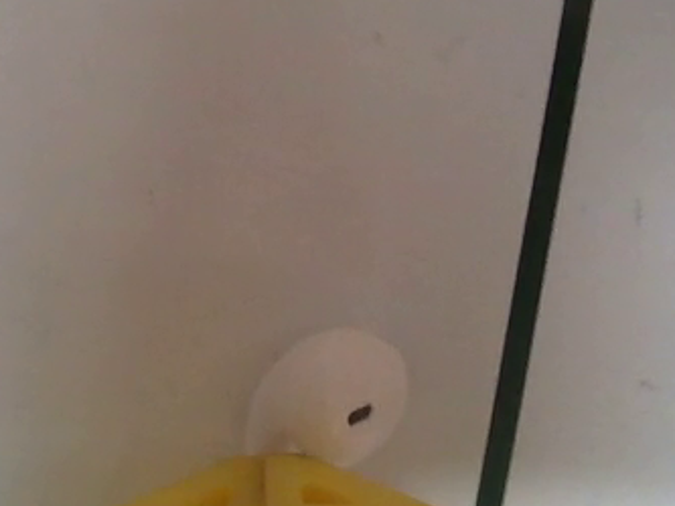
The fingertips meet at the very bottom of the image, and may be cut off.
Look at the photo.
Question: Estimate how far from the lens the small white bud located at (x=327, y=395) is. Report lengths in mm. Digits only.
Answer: 100

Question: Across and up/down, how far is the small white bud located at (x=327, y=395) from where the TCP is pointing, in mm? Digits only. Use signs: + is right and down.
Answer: [8, -7]

